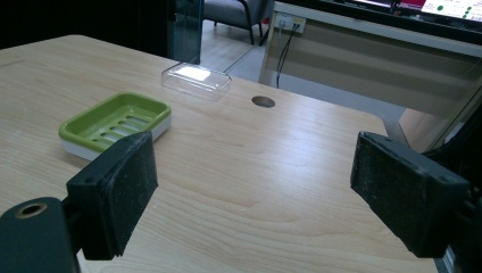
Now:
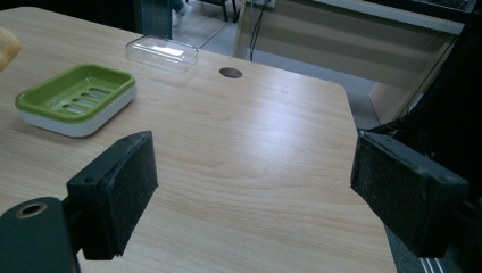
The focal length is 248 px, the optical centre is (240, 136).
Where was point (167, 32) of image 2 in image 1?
[196, 55]
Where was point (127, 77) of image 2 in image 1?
[164, 106]
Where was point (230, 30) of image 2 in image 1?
[256, 53]
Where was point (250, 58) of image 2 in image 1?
[276, 82]
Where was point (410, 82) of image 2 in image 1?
[447, 110]
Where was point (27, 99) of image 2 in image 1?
[69, 128]
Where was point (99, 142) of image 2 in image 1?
hidden
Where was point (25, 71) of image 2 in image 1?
[69, 97]
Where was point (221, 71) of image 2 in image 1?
[253, 99]
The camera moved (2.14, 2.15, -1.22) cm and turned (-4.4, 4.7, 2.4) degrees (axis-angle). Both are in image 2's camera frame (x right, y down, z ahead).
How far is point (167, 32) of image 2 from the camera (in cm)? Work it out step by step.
In image 1: (196, 55)
Lens distortion: small
With the camera's turn undone = (196, 55) rotated by (4.4, -4.7, -2.4) degrees = (169, 34)
Parallax in x = 169 - 167 = 2 px, too small to triangulate
Depth ~ 206.6 cm
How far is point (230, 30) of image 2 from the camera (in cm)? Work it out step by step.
In image 1: (256, 53)
Lens distortion: small
With the camera's turn undone = (256, 53) rotated by (4.4, -4.7, -2.4) degrees = (232, 31)
Parallax in x = 232 - 230 = 2 px, too small to triangulate
Depth ~ 279.2 cm
